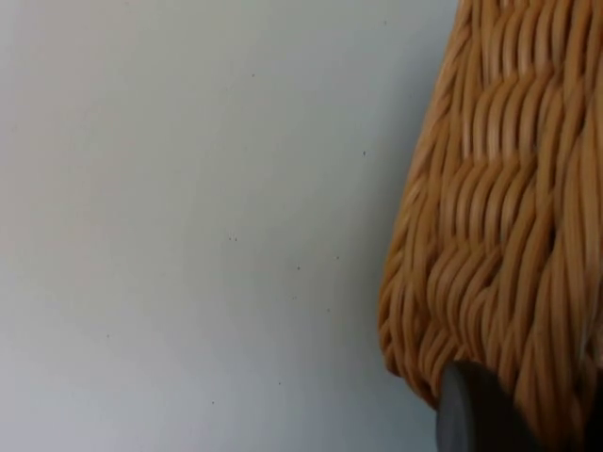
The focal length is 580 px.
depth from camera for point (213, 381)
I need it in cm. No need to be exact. 22 centimetres.
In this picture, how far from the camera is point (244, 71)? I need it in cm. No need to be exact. 23 centimetres.
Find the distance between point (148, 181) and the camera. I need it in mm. 200 millimetres.
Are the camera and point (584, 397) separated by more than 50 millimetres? Yes.
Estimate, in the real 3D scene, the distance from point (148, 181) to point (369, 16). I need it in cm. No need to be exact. 13 centimetres.
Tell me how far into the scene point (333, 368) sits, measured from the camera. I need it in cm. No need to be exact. 26 centimetres.
